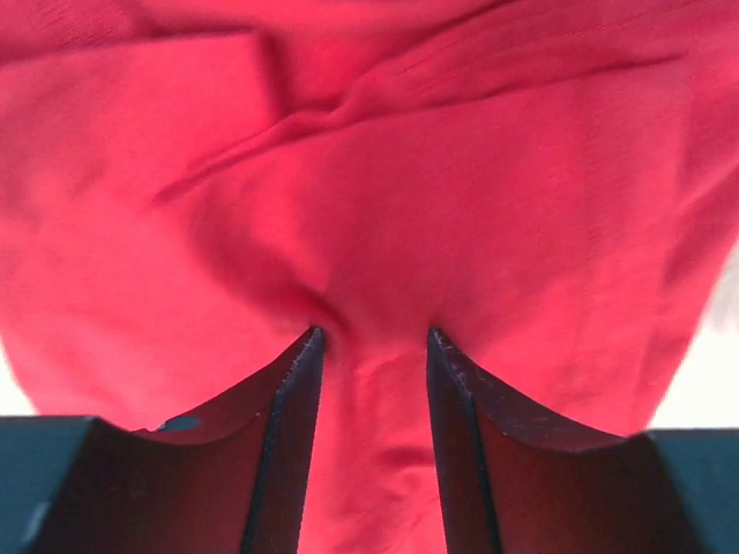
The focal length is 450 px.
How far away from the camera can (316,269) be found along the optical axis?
0.14m

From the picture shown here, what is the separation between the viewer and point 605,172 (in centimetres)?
12.2

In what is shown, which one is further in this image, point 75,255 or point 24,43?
point 75,255

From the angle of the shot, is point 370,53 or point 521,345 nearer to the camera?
point 370,53

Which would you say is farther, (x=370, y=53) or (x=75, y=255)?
(x=75, y=255)

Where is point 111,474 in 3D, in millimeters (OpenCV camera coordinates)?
(-22, 16, 36)

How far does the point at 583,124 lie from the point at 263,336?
0.12 metres

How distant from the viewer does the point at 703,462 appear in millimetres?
31

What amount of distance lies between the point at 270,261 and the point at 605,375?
4.85 inches

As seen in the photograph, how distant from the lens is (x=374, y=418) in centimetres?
17.4

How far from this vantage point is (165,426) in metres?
0.07

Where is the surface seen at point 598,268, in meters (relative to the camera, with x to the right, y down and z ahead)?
(0.067, -0.004, 0.136)

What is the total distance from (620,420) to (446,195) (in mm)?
113

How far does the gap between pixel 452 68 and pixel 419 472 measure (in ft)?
0.49

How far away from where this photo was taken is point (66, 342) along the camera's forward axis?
15.4cm

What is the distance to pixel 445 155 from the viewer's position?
4.90 inches

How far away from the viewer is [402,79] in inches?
4.60
